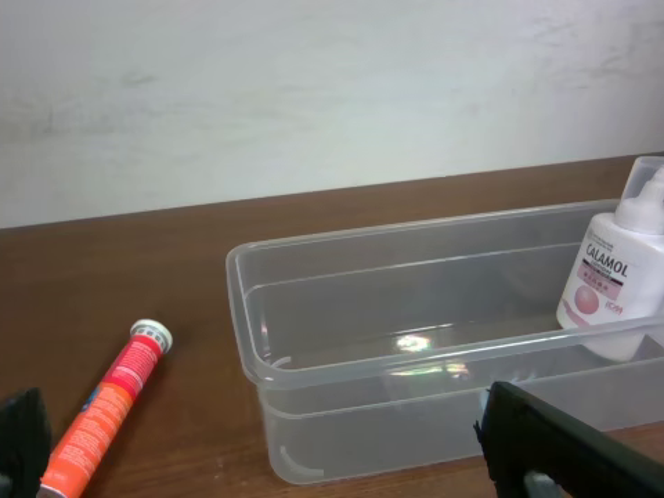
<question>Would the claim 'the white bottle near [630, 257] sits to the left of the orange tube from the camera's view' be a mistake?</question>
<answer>yes</answer>
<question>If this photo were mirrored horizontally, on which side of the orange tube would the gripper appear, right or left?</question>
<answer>left</answer>
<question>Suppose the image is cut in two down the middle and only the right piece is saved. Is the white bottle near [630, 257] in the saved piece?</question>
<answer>yes</answer>
